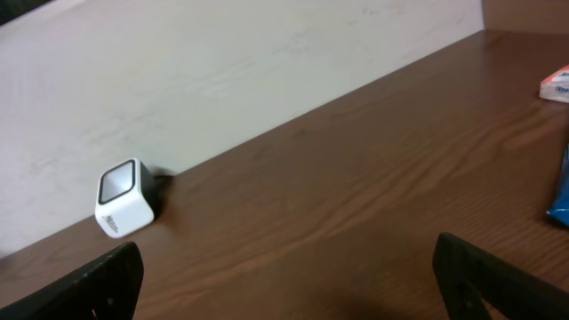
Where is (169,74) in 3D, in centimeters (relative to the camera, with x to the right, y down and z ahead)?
(-21.2, -15.9, 54.0)

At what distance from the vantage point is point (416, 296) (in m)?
0.234

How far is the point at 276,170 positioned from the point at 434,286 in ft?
0.968

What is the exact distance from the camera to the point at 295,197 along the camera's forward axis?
1.318 feet

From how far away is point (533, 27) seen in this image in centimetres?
51.0

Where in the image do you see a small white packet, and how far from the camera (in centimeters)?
(555, 86), 34.2 centimeters

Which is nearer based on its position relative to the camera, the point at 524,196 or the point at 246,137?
the point at 524,196

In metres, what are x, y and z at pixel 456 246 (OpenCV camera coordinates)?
(0.051, 0.026, 0.083)

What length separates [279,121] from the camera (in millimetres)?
619

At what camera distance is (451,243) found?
0.280ft

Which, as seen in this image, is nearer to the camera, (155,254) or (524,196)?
(524,196)

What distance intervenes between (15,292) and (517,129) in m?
0.802

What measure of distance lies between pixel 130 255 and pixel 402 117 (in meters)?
0.452

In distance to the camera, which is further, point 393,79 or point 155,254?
point 393,79

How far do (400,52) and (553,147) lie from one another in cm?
36.7

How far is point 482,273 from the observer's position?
7.1cm

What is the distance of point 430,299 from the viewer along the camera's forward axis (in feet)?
0.747

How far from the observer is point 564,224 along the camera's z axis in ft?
0.765
